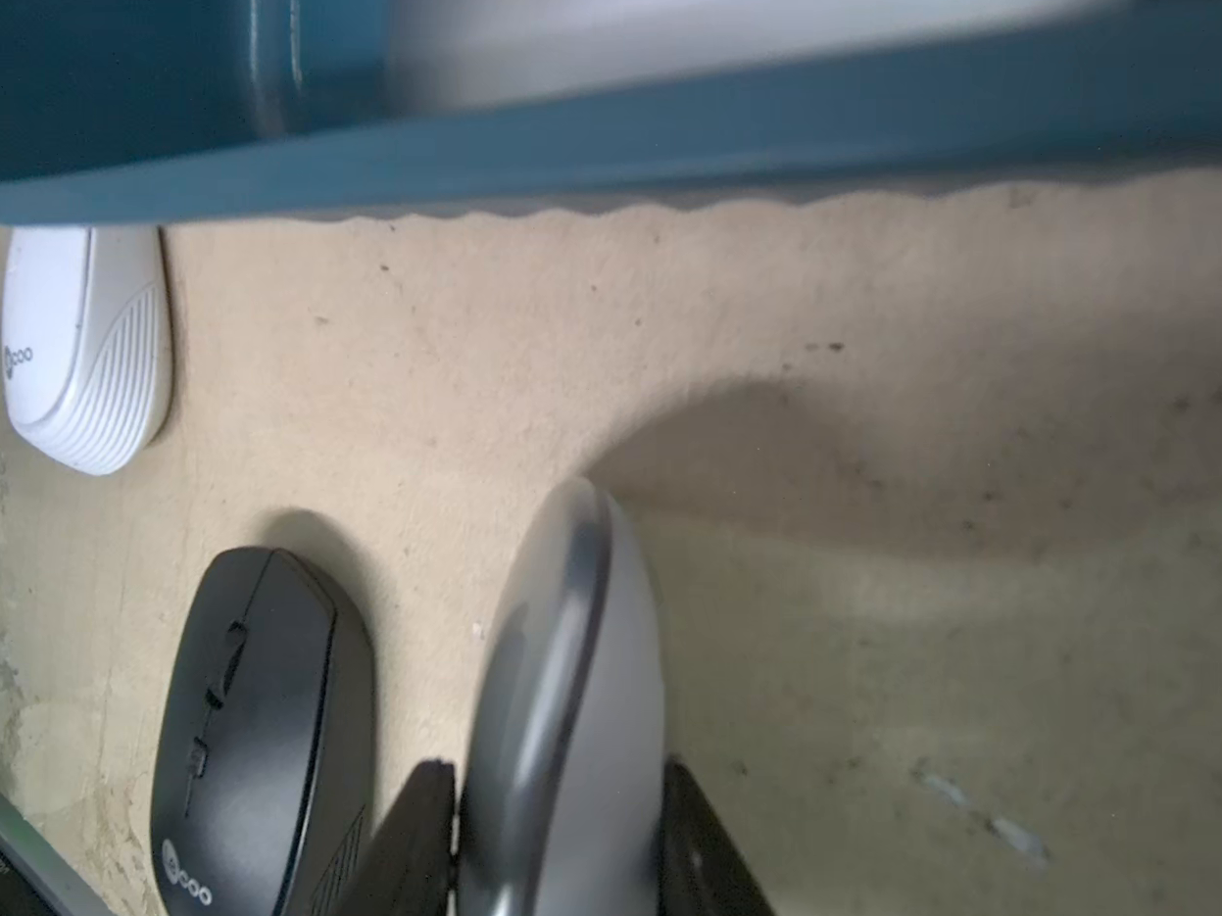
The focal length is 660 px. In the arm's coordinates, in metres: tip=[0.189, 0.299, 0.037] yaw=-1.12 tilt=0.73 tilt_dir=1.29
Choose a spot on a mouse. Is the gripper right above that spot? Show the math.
Mouse: pixel (265, 740)
Going straight down, the gripper lands at: (642, 734)
Gap right in the picture ≈ -0.079 m
Gap up in the picture ≈ -0.013 m
Picture right, in the arm's axes = (cos(yaw), sin(yaw)) = (cos(-1.12), sin(-1.12)) = (0.436, -0.900)
Picture up, in the arm's axes = (-sin(yaw), cos(yaw)) = (0.900, 0.436)
Move = gap right × picture right + gap up × picture up = -0.079 × (0.436, -0.900) + (-0.013) × (0.900, 0.436) = (-0.046, 0.065) m
Goal = tip + move = (0.189, 0.299) + (-0.046, 0.065) = (0.143, 0.364) m
Distance to move = √((-0.046)² + 0.065²) = 0.080 m
Lined up (within 0.02 m)? 0.080 ≥ 0.02, so no
